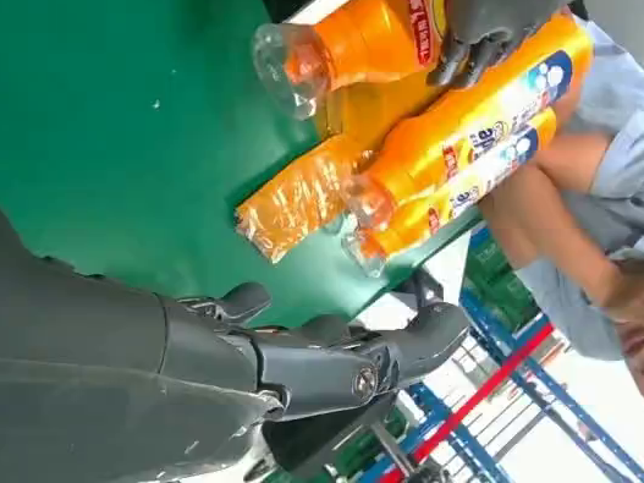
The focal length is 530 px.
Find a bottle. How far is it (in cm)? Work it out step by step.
Position in the image: (423, 217)
Edge pixels: (356, 259), (555, 133)
Apparent size = √((555 − 356)² + (259 − 133)²) = 236 px
Physical size ≈ 27.3 cm
Distance from the camera = focal length × physical size ÷ apparent size = 530 × 27.3 ÷ 236 = 61.3 cm
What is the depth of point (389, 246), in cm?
57.8
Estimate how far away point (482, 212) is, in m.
0.813
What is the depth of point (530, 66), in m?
0.488
